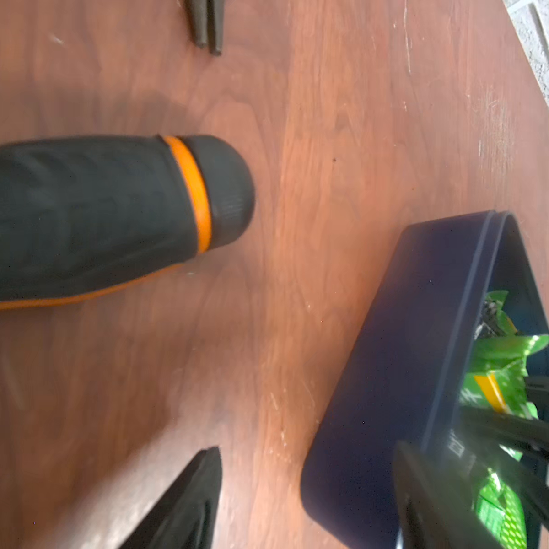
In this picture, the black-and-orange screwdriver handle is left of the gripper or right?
left
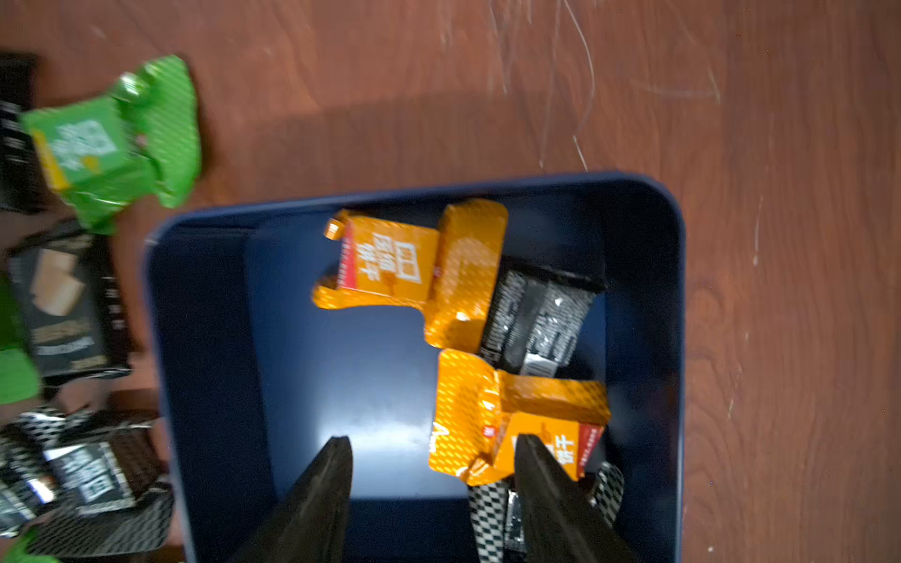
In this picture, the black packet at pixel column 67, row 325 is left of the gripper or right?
left
